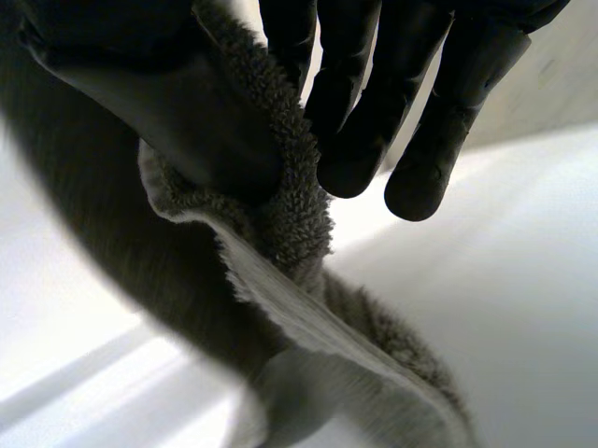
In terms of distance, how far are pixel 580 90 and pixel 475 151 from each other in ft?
0.553

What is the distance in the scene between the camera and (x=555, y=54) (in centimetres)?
51.1

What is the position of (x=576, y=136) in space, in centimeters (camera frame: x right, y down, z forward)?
(39.1, -11.7, 50.7)

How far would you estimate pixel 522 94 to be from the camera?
56.1 centimetres

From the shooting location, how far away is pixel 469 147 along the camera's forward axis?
0.661 meters

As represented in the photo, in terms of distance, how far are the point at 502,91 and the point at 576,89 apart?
0.099 m

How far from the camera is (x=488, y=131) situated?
2.053 ft

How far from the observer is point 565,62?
1.656 ft

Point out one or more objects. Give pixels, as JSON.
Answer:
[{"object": "towel", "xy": [289, 225]}]

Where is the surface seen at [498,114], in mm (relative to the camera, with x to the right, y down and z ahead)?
(334, -176, 602)

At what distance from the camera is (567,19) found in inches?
19.10

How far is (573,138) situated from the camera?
1.648 ft

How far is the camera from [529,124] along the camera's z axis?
0.572 m
